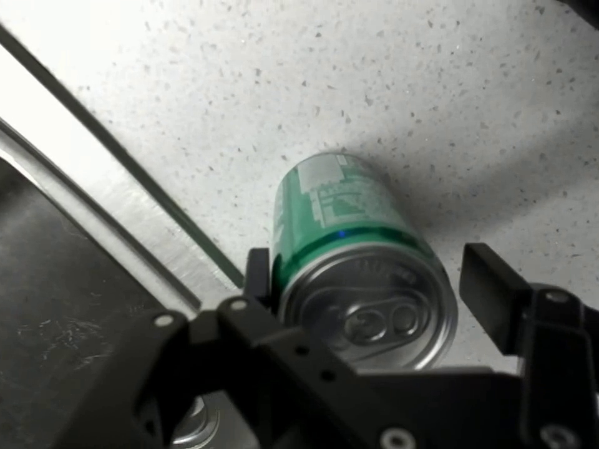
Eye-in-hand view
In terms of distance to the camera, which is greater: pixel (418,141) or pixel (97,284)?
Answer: Pixel (97,284) is farther.
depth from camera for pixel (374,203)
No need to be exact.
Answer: It's 15 centimetres away.
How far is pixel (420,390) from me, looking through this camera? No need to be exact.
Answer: 9 centimetres or so.
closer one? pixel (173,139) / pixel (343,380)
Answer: Pixel (343,380).
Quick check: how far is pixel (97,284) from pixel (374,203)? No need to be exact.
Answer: I'd say 32 centimetres.
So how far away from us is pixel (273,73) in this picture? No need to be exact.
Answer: Somewhere near 21 centimetres.
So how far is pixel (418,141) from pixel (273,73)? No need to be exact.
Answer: Approximately 8 centimetres.
